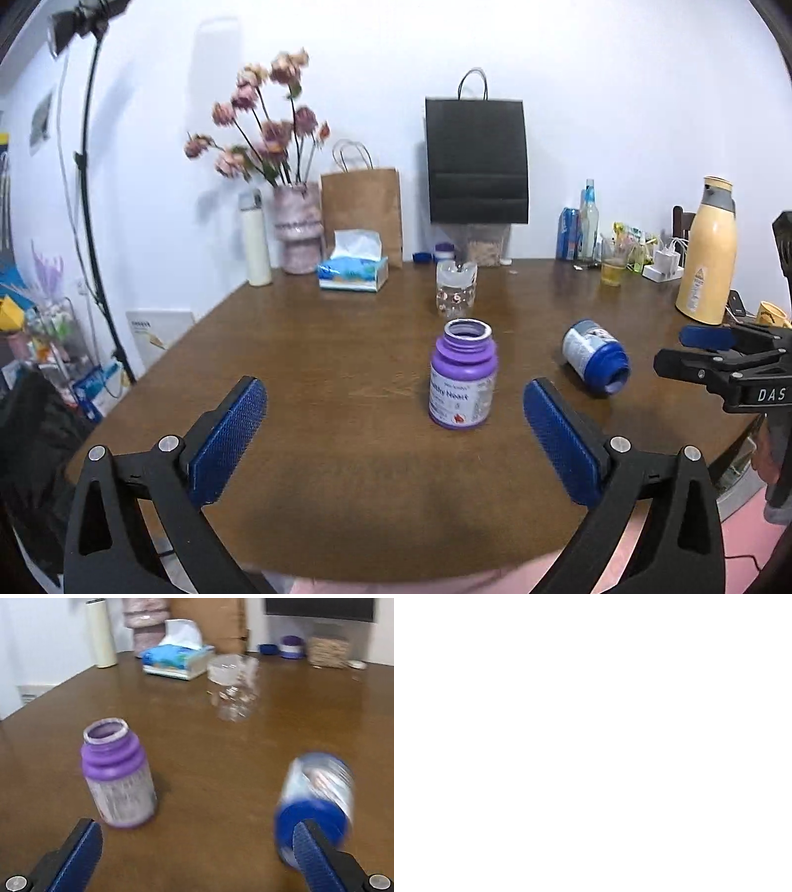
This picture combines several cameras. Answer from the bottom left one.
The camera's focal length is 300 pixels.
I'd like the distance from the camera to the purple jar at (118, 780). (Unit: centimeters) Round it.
around 25 centimeters
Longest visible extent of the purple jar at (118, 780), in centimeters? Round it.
around 11 centimeters
